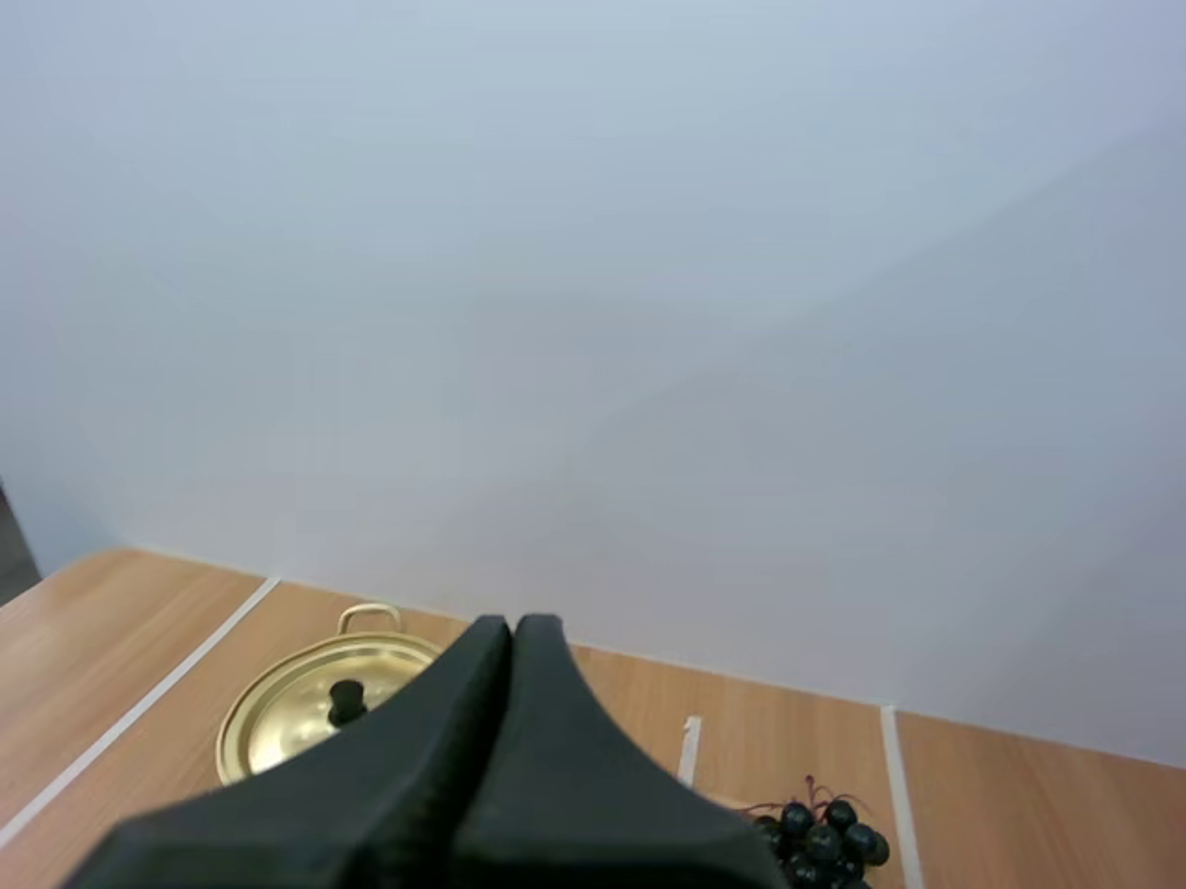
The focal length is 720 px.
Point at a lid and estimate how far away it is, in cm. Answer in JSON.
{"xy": [323, 686], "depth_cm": 50.4}
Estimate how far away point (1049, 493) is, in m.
0.51
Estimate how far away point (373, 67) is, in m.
0.49
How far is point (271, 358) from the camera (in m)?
0.63
